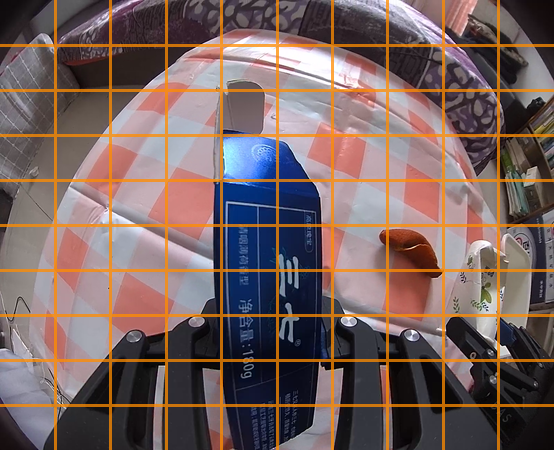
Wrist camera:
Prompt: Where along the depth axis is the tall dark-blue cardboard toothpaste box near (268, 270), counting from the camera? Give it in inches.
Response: Roughly 2.5 inches.

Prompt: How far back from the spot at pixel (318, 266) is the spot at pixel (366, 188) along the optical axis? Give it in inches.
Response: Roughly 4.8 inches.

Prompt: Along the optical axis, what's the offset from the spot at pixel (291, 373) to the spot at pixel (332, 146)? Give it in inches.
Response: Roughly 5.5 inches.

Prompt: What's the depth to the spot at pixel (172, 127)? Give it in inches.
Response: Roughly 7.8 inches.

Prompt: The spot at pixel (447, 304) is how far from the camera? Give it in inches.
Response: Roughly 6.7 inches.

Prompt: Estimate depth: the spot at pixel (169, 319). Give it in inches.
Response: Roughly 6.0 inches.

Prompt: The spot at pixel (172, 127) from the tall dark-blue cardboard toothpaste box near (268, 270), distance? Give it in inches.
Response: Roughly 8.4 inches.

